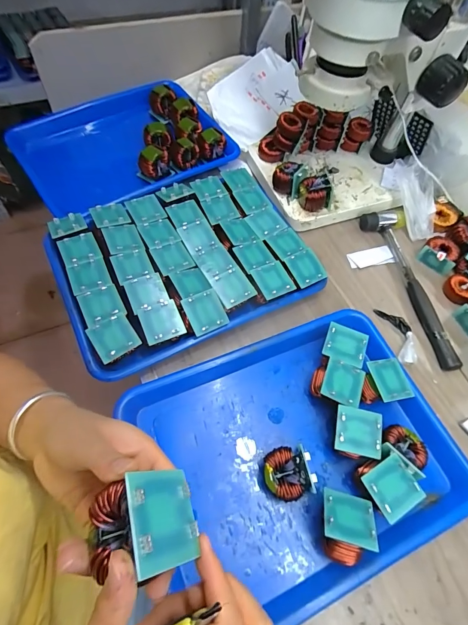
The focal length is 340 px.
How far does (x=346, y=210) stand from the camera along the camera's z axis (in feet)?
1.787

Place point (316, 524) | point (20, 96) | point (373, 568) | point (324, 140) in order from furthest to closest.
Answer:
point (20, 96) → point (324, 140) → point (316, 524) → point (373, 568)

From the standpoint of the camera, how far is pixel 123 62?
0.629 meters

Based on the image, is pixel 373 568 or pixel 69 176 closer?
pixel 373 568

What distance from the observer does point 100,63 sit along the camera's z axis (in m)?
0.616

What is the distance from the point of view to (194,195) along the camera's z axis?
0.490 m

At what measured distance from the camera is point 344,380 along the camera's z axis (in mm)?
372

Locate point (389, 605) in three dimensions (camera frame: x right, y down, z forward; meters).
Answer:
(0.147, 0.276, 0.317)

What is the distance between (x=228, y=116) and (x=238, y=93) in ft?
0.148

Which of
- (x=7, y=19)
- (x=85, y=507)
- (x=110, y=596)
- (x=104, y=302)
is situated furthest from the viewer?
(x=7, y=19)

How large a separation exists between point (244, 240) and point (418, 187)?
0.994ft

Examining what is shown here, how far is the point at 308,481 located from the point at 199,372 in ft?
0.520

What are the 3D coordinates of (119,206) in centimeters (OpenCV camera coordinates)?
(-16.5, -15.3, 48.4)

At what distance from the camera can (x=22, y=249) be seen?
1.436m

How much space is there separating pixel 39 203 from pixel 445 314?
1.570m

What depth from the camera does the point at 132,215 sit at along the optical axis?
472 millimetres

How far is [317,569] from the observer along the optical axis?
0.319 m

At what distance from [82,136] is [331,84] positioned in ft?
1.512

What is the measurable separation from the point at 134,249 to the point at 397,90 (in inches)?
17.92

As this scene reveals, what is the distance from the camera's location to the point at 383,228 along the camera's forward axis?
21.78 inches

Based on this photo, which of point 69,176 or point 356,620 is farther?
point 69,176

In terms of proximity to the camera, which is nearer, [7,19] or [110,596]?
[110,596]

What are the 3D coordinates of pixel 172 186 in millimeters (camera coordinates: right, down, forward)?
(-94, -193, 516)
